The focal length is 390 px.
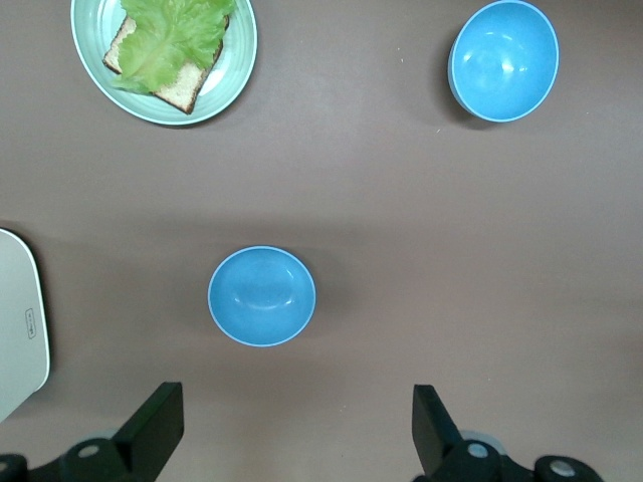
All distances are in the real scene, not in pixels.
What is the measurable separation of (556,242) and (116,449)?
24.21 inches

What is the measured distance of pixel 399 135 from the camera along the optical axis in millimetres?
510

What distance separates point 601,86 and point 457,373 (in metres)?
0.454

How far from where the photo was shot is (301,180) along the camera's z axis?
0.511 m

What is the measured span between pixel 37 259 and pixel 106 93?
0.234m

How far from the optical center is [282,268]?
0.524m

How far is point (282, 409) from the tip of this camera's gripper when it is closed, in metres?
0.464

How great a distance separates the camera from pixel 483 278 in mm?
571

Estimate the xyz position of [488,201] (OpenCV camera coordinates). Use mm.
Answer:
(230, -62, 545)

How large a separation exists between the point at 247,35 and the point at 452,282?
1.392ft

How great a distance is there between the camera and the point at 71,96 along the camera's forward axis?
0.458m

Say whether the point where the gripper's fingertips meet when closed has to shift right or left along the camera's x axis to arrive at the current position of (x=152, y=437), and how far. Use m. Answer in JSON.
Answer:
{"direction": "left", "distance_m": 0.045}

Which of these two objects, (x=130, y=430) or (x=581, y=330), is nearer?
(x=130, y=430)

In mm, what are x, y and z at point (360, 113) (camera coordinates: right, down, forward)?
(46, -169, 499)

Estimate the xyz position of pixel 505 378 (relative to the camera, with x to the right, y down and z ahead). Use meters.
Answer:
(0.289, 0.212, 0.616)

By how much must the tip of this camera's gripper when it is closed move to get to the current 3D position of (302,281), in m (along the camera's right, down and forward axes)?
(-0.019, -0.014, 0.359)

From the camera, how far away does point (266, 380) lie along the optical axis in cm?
57.2

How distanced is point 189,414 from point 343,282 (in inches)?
11.84

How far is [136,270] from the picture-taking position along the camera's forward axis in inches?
20.26

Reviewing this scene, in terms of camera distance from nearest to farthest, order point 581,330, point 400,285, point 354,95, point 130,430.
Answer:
point 130,430 → point 354,95 → point 400,285 → point 581,330

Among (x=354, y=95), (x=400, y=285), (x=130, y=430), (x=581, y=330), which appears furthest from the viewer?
(x=581, y=330)

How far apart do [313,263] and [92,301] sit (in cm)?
30.1

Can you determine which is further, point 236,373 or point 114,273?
point 236,373

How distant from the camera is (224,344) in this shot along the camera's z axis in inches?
21.76

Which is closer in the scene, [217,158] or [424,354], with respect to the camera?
[217,158]

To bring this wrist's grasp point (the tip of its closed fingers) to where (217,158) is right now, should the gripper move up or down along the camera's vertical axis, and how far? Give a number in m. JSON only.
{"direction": "up", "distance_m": 0.173}

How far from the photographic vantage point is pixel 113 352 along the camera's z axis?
53.8cm
